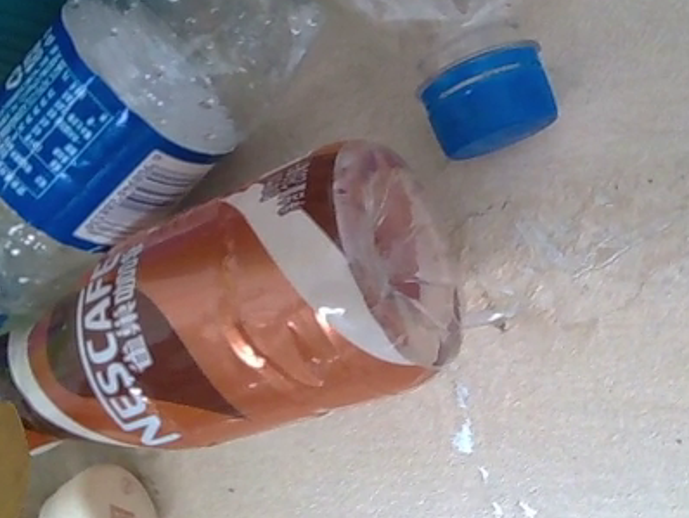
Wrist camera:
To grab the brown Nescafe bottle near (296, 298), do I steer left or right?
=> Left
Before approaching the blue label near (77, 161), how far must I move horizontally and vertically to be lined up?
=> Left by 2.7 inches, then up by 0.2 inches
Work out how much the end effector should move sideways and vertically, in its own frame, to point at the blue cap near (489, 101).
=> Right by 1.1 inches, then up by 0.8 inches
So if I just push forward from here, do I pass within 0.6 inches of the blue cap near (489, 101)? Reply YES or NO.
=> NO
